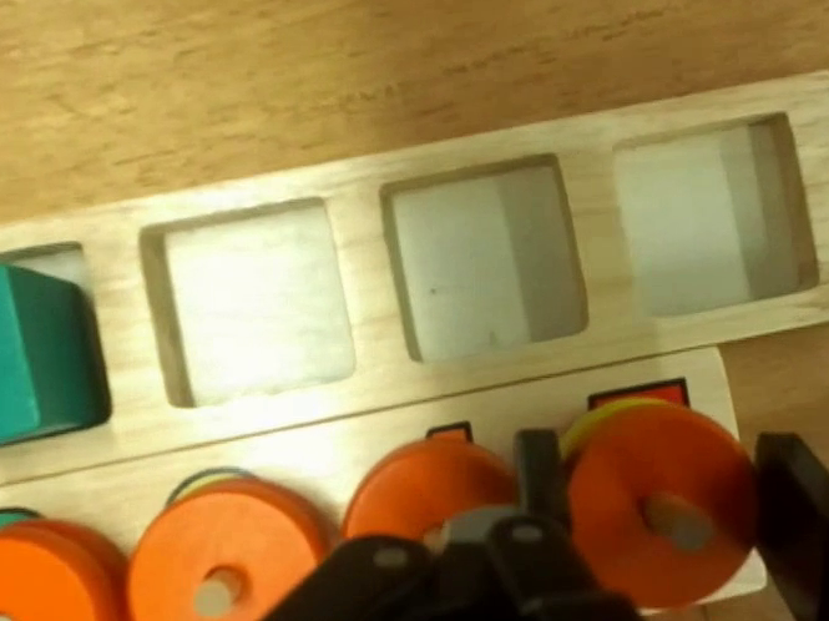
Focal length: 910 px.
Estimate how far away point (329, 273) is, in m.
0.196
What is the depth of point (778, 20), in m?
0.208
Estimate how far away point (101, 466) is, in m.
0.188
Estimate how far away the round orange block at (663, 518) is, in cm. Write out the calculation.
True span ≈ 3.7 cm
Opposite edges: (655, 401), (670, 607)
Span in the image = √((670 − 655)² + (607 − 401)²) = 207 px
Depth = focal length × true span ÷ span in the image = 910 × 3.7 ÷ 207 = 16.3 cm
